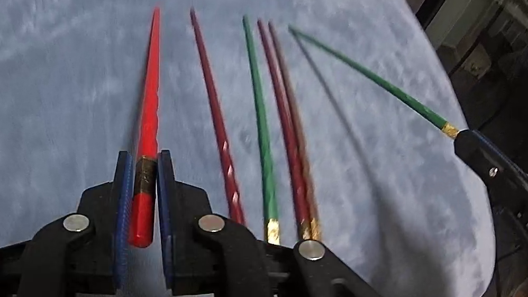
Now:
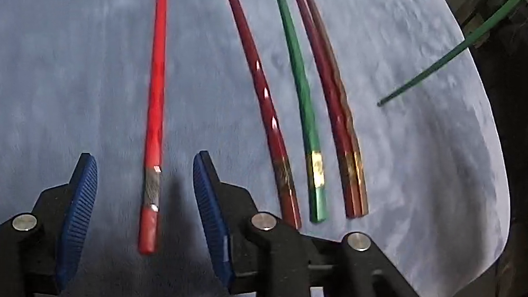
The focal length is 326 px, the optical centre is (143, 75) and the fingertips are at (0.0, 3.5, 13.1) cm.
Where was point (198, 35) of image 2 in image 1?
[174, 118]
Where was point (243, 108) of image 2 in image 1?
[208, 184]
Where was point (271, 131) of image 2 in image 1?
[232, 204]
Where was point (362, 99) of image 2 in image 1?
[327, 167]
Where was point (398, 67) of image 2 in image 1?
[371, 131]
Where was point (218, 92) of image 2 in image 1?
[187, 170]
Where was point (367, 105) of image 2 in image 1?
[333, 172]
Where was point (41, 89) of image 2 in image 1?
[37, 166]
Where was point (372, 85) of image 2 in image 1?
[340, 152]
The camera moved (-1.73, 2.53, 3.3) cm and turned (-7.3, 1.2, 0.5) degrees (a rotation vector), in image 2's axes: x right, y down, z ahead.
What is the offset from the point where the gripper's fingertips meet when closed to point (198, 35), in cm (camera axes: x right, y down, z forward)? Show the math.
Same point in image 1: (174, 118)
Lens distortion: small
Corrected for the turn = (174, 118) rotated by (7.3, -1.2, -0.5) degrees = (167, 76)
Parallax in y = 76 − 35 = 41 px
Pixels from centre = 76 − 75 = 1 px
Depth = (focal length × move down − pixels from centre × move ahead) / parallax = (326 × 2.53 − 1 × 3.3) / 41 = (824.78 − 3.3) / 41 = 821.48 / 41 = 20.0 cm
Right of the camera = (x − centre x) × depth / focal length = (198 − 143) × 20.0 / 326 = 3.4 cm
Down from the camera = (y − centre y) × depth / focal length = (35 − 75) × 20.0 / 326 = -2.5 cm
From the fingertips = (right, down, depth) − fingertips = (3.4, -2.5, 20.0) − (0.0, 3.5, 13.1) = (3.4, -6.0, 6.9) cm
Would closing now pinch that exact spot? no
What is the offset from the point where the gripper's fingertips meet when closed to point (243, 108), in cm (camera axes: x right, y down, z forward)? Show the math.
Same point in image 1: (208, 184)
Lens distortion: small
Corrected for the turn = (208, 184) rotated by (7.3, -1.2, -0.5) degrees = (200, 139)
Parallax in x = 200 − 243 = -43 px
Pixels from centre = 200 − 143 = 57 px
Depth = (focal length × move right − pixels from centre × move ahead) / parallax = (326 × (-1.73) − 57 × 3.3) / (-43) = (-563.98 − 188.1) / (-43) = -752.08 / (-43) = 17.5 cm
Right of the camera ≈ 5.5 cm
Down from the camera ≈ 1.9 cm
From the fingertips = (right, down, depth) − fingertips = (5.5, 1.9, 17.5) − (0.0, 3.5, 13.1) = (5.5, -1.6, 4.4) cm
Would closing now pinch that exact spot? no
